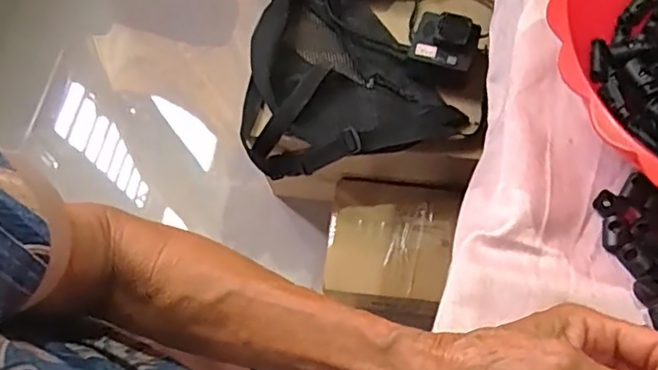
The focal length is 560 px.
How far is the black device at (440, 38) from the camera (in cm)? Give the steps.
Edges: (413, 31), (477, 48)
Real span ~ 8.4 cm
Span in pixels = sqrt((477 - 413)**2 + (48 - 31)**2) = 66 px
Depth = focal length * real span / span in pixels = 560 * 8.4 / 66 = 71.3 cm
